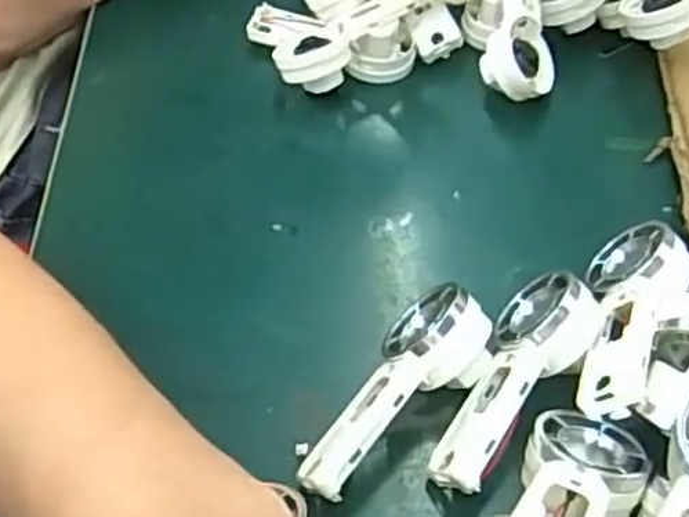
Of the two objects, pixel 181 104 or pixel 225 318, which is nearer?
pixel 225 318

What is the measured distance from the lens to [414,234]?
39.7cm

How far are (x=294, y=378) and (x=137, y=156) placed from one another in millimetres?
168

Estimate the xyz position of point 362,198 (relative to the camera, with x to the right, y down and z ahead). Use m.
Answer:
(0.009, -0.029, 0.411)

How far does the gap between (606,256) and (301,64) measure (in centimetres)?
18.3

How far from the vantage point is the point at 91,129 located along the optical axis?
1.517 feet

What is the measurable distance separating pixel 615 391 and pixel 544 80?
204mm

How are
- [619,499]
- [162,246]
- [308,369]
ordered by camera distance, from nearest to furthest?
[619,499] < [308,369] < [162,246]

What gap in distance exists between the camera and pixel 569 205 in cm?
39.7

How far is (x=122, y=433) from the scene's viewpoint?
240mm

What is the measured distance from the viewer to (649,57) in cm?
45.6

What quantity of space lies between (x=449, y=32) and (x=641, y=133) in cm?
11.7

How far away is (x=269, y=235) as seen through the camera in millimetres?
398

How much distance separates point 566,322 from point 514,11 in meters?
0.20

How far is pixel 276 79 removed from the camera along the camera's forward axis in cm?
46.9

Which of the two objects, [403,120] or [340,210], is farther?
[403,120]

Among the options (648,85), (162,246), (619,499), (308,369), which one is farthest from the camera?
(648,85)

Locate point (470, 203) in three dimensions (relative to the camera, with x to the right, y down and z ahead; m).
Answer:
(0.060, -0.026, 0.405)

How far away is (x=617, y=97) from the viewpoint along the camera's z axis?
445 millimetres

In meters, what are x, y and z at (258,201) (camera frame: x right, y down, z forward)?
(-0.041, -0.028, 0.417)

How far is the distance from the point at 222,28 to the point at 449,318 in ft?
0.88

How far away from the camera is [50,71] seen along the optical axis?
0.69 m

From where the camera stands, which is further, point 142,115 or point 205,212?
point 142,115
